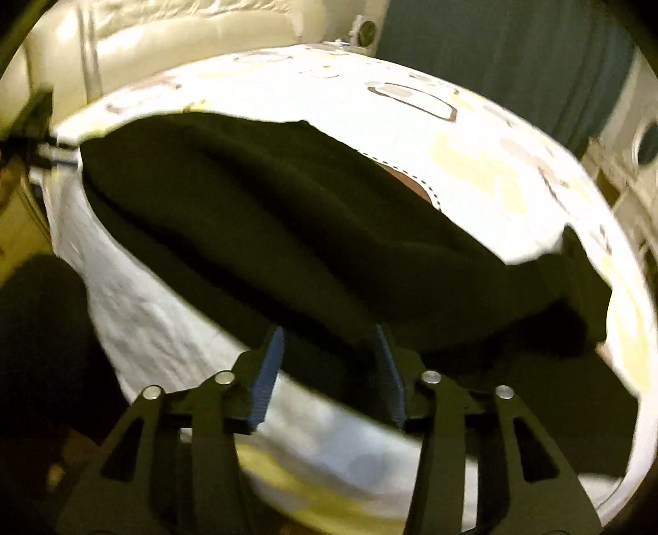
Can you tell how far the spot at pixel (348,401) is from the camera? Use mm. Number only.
124
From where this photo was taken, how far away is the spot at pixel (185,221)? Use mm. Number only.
166
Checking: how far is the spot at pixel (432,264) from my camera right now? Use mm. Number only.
158
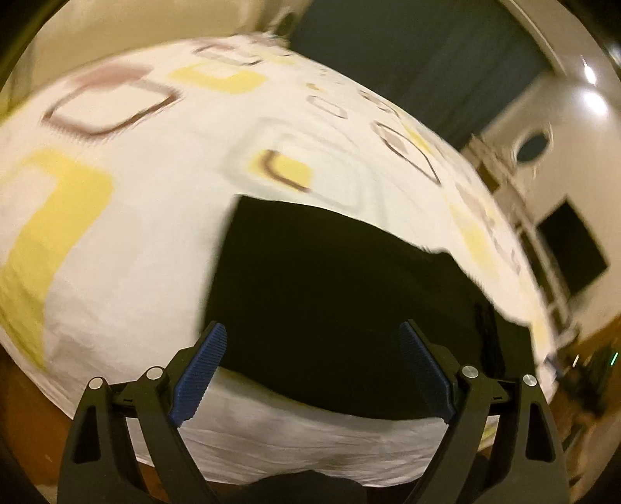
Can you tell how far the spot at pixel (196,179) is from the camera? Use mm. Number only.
229
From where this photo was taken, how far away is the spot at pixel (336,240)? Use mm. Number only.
235
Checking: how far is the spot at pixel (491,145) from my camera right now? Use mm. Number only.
2355
